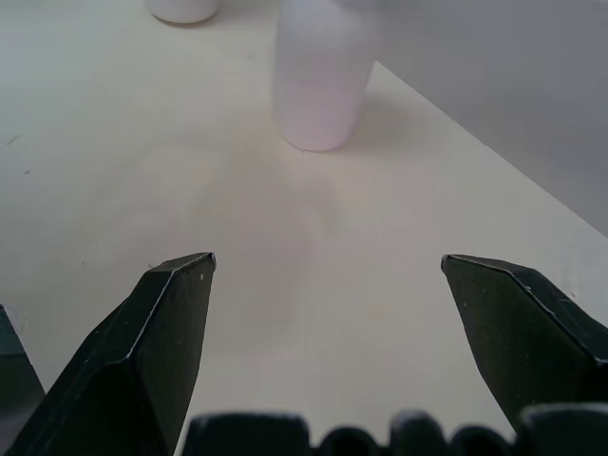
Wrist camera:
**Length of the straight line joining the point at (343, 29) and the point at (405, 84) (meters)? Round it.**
Approximately 0.19 m

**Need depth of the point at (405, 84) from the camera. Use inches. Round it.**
Approximately 16 in

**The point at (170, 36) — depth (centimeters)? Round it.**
Approximately 39 cm

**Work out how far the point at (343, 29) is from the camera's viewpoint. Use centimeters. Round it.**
Approximately 24 cm

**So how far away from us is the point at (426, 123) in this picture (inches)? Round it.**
Approximately 15 in

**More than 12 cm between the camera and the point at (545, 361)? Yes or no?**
No

